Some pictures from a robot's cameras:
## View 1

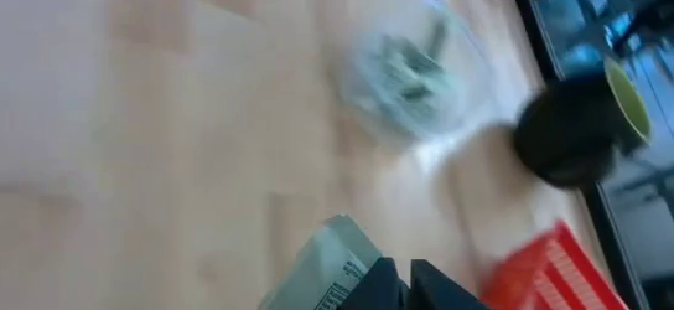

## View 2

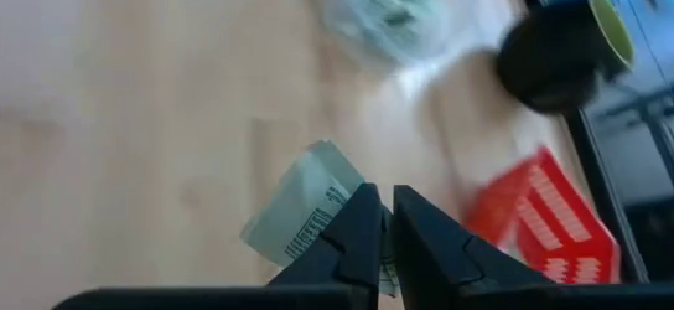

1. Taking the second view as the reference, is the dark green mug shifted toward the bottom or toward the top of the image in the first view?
toward the bottom
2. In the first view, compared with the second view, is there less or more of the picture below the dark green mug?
less
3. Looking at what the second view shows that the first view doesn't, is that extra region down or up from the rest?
down
